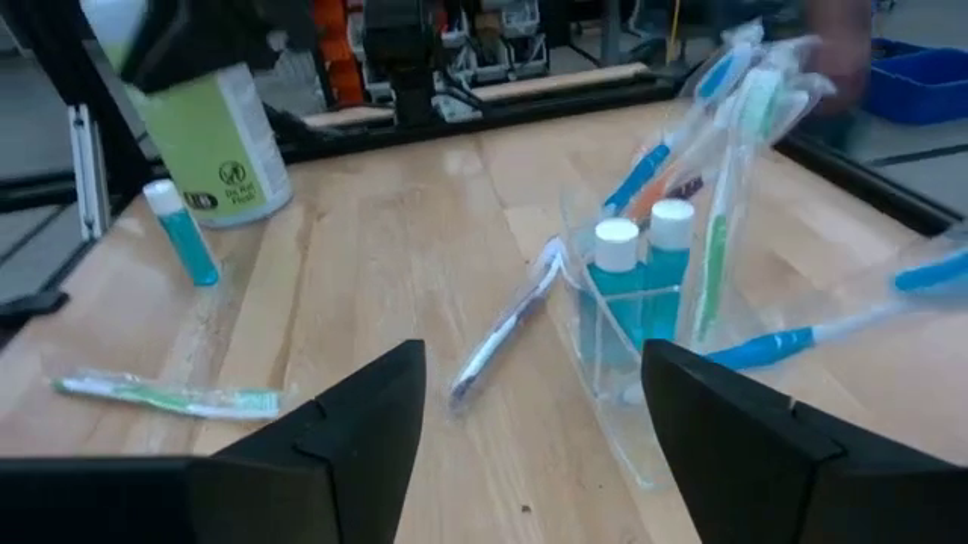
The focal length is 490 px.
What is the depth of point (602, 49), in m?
2.367
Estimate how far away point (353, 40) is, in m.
2.209
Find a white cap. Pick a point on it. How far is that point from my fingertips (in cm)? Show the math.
Where the fingertips would meet: at (533, 357), depth ≈ 10.9 cm
White cap: at (616, 231), depth ≈ 24.8 cm
Forward = object depth − fingertip depth = 24.8 − 10.9 = 13.9 cm
Right of the fingertips ≈ 5.5 cm
Down from the fingertips ≈ -4.0 cm
Distance = √(forward² + right² + down²) = √(13.9² + 5.5² + (-4.0)²) = 15.5 cm
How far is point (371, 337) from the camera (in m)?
0.350
